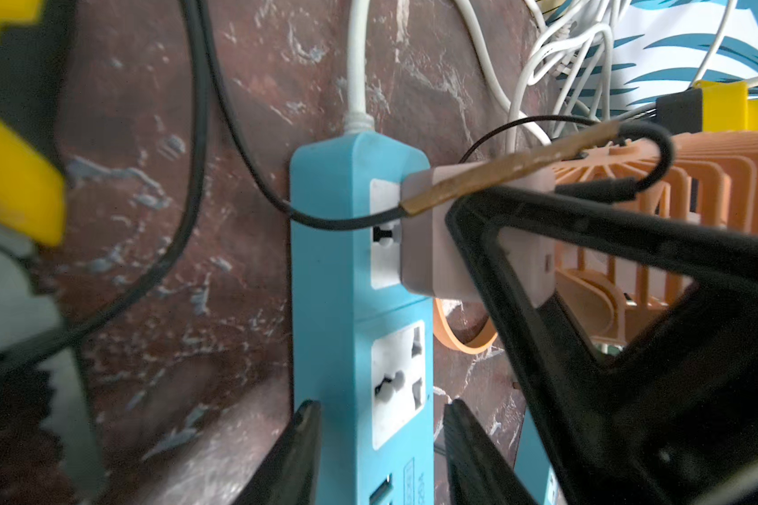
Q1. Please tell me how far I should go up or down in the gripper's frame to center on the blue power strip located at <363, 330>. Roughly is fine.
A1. 21 mm up.

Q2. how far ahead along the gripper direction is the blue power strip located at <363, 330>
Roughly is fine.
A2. 11 mm.

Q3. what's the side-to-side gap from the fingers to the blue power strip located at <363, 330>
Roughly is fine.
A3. 6 mm to the left.

